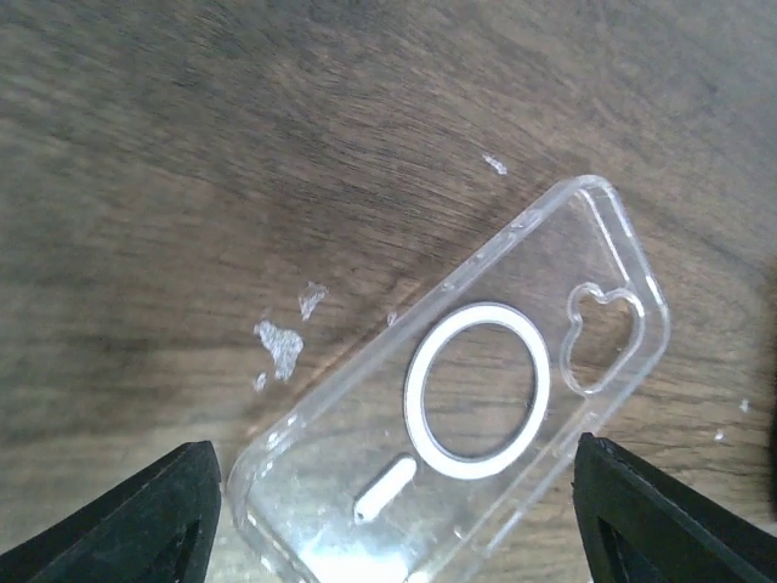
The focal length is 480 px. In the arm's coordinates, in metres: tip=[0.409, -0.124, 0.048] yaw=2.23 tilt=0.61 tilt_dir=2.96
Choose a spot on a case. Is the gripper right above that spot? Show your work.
Case: at (357, 491)
Spot straight below the gripper: (329, 417)
Offset right in the picture ≈ 0.008 m
Offset up in the picture ≈ -0.022 m
Picture right, in the arm's axes = (cos(yaw), sin(yaw)) = (cos(2.23), sin(2.23)) = (-0.612, 0.790)
Picture up, in the arm's axes = (-sin(yaw), cos(yaw)) = (-0.790, -0.612)
Move = offset right × picture right + offset up × picture up = 0.008 × (-0.612, 0.790) + (-0.022) × (-0.790, -0.612) = (0.012, 0.020) m
Target = tip + move = (0.409, -0.124) + (0.012, 0.020) = (0.421, -0.104) m
Distance to move = √(0.012² + 0.020²) = 0.023 m
Lined up (within 0.02 m)? 0.023 ≥ 0.02, so no
